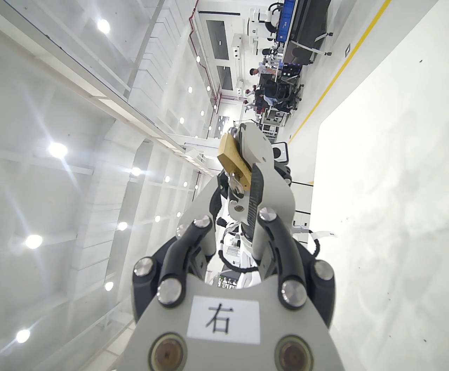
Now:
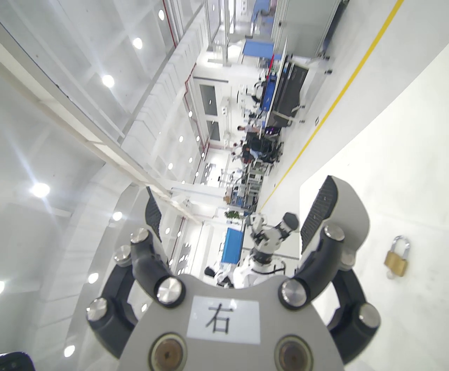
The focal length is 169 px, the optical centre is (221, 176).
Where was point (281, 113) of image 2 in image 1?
[302, 44]
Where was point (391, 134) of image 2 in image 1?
out of view
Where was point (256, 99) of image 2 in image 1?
[271, 27]
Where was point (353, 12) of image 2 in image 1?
out of view
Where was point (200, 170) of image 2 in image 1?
[212, 123]
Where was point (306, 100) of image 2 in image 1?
[335, 25]
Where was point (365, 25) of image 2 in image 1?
out of view
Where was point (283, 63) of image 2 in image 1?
out of view
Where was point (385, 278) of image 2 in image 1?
out of view
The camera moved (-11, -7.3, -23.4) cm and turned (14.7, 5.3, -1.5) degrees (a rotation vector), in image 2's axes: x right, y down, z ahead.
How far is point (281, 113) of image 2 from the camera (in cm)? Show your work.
Match in image 1: (302, 44)
Lens distortion: too large to triangulate
Depth by eye ≈ 332.5 cm
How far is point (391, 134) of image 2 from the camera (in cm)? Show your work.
Match in image 1: out of view, so can't triangulate
Depth by eye ≈ 36.9 cm
